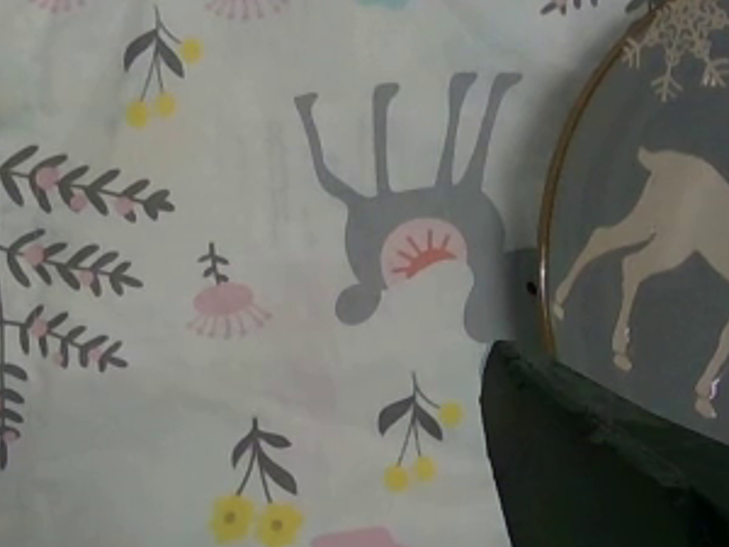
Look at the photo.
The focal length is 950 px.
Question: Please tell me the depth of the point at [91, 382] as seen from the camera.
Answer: 27.5 cm.

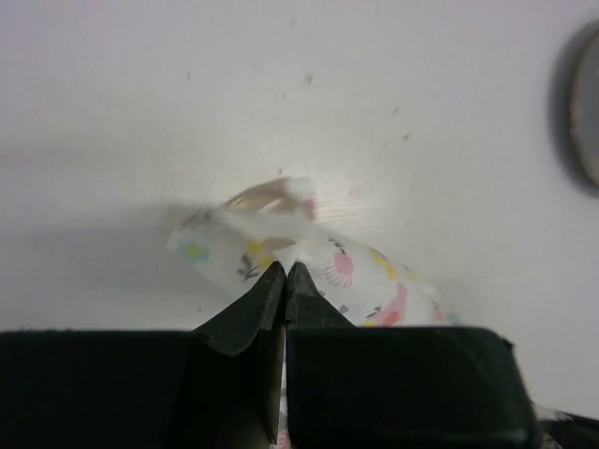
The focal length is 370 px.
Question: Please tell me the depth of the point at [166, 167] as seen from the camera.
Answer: 27.2 cm.

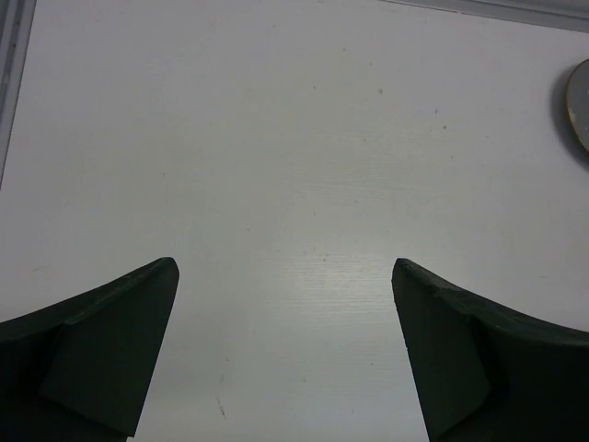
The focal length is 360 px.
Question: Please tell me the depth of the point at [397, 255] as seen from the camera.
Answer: 46.1 cm.

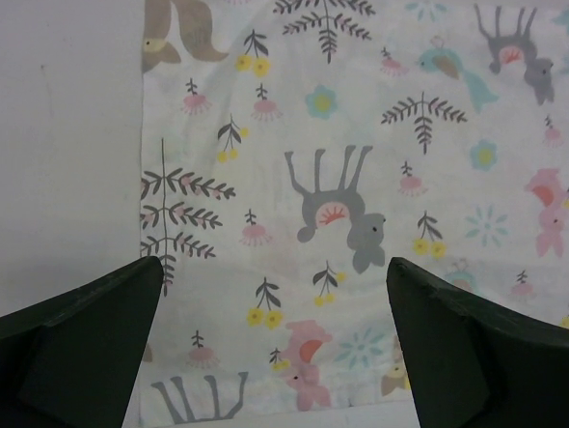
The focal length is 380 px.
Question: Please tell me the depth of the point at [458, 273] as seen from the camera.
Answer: 31.2 cm.

